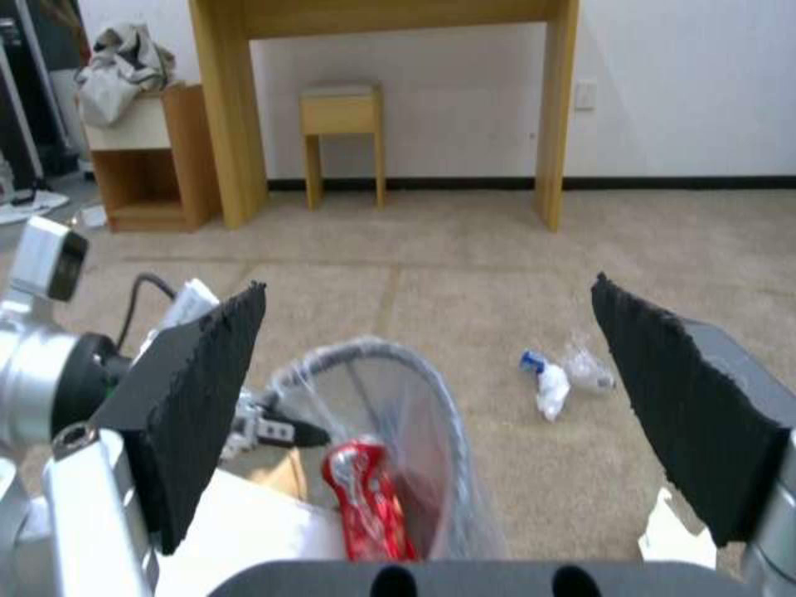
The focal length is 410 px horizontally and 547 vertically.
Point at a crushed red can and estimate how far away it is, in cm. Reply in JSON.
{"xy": [355, 467], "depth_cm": 29.5}
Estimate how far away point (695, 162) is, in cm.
185.6
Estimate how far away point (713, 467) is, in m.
0.082
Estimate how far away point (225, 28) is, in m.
1.722
